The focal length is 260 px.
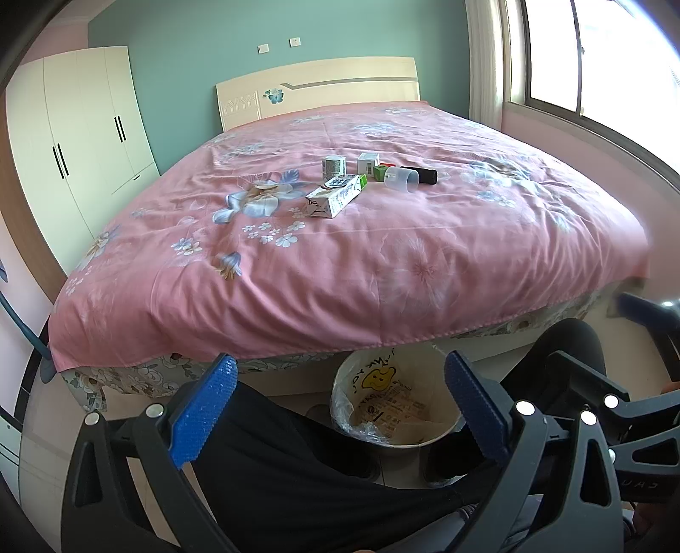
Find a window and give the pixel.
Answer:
(604,60)

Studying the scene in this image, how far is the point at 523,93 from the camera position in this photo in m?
1.309

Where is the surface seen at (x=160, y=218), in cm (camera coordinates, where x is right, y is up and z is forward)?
(-49.3, 17.3, 56.4)

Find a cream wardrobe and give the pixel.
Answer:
(80,140)

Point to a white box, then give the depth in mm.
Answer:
(367, 162), 543 mm

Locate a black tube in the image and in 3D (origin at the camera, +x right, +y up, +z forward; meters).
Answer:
(426, 175), at (0.176, 0.225, 0.496)

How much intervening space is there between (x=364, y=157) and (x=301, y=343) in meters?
0.430

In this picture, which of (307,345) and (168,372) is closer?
(307,345)

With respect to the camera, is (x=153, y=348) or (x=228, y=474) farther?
(x=153, y=348)

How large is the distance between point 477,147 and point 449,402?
2.543ft

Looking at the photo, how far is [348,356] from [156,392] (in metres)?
0.466

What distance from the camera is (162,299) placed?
1.099ft

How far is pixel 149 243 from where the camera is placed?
1.518 feet

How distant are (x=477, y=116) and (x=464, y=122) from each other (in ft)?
3.468

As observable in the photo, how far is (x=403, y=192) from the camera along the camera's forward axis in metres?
0.478

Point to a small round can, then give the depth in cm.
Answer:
[334,166], 49.8 cm

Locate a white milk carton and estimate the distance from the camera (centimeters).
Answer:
(334, 198), 41.1 centimeters

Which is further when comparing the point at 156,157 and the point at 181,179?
the point at 156,157

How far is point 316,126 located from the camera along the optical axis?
119.8 centimetres

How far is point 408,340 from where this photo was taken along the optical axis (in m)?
0.403

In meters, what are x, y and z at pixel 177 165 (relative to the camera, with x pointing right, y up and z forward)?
(-0.889, 0.634, 1.095)

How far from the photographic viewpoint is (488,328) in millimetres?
461

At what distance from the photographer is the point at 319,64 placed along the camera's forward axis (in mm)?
1600
